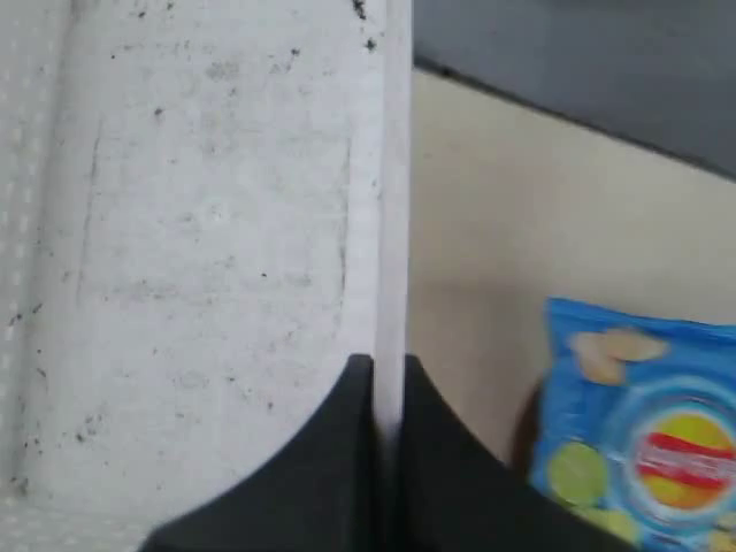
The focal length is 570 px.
Question: How far away from the viewer does pixel (283,71) sit? No need to be exact.
Answer: 179 millimeters

Question: How far away from the viewer does pixel (585,276) sit? No need to be exact.
Answer: 306 millimeters

Question: How far away from the viewer does pixel (51,63) sit? No need to be exact.
Answer: 192 millimeters

Question: How far away from the viewer does pixel (567,368) sit? No need to be exact.
Answer: 259 millimeters

Question: How far away from the viewer does pixel (274,121) sit? No need to be exact.
Answer: 178 millimeters

Question: How far away from the viewer does pixel (421,319) sit? No need to be exact.
Answer: 310 millimeters

